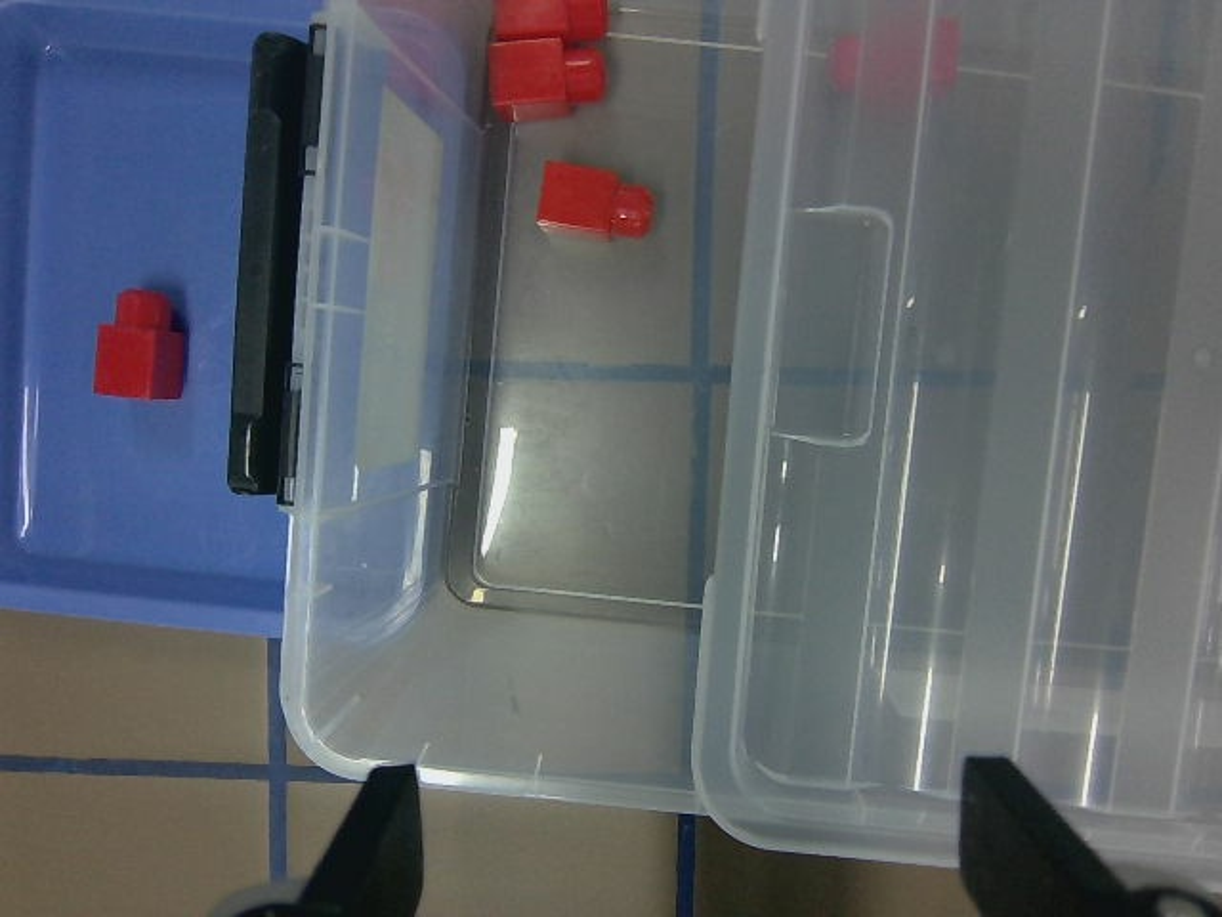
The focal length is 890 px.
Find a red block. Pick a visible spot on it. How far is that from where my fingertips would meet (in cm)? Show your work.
Where the fingertips would meet: pixel (684, 779), depth ≈ 16.0 cm
Red block: pixel (142, 354), depth ≈ 46.0 cm
Forward = object depth − fingertip depth = 46.0 − 16.0 = 30.0 cm
Right of the fingertips ≈ -25.9 cm
Down from the fingertips ≈ -11.3 cm
Straight-line distance = √(forward² + right² + down²) = √(30.0² + (-25.9)² + (-11.3)²) = 41.2 cm
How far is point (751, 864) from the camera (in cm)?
51.0
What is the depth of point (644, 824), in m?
0.509
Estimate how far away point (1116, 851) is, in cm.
30.1
